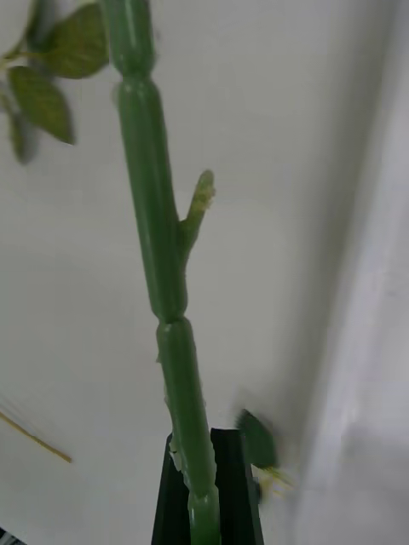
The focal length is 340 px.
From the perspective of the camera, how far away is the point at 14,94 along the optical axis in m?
0.24

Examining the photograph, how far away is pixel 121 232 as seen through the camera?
24.0cm

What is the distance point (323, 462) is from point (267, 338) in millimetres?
87

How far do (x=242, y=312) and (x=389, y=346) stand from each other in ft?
0.28

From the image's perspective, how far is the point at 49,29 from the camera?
0.746ft

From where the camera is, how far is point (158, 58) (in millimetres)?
211

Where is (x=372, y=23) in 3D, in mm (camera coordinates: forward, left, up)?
(166, -86, 126)

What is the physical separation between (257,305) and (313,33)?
15.4 centimetres

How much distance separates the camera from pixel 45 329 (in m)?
0.28

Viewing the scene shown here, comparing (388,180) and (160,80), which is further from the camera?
(160,80)

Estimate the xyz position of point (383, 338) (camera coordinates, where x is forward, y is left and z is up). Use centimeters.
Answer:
(18.6, -10.3, -3.6)

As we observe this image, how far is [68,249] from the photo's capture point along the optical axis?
0.26m

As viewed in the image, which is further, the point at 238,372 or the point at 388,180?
the point at 238,372

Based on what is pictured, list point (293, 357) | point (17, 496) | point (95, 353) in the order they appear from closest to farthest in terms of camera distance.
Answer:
point (293, 357)
point (95, 353)
point (17, 496)

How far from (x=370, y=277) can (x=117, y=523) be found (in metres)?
0.29

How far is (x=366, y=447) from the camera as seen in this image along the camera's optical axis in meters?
0.20

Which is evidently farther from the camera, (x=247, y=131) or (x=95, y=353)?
(x=95, y=353)

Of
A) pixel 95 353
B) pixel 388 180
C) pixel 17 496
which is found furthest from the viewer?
pixel 17 496

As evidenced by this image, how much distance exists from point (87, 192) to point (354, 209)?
18.1 cm

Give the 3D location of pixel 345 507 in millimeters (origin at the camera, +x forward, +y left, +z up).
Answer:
(209, -92, -148)

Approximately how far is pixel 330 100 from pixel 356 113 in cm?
1.6

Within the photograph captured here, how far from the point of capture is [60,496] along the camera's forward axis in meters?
0.31

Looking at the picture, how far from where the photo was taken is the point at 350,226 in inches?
7.25
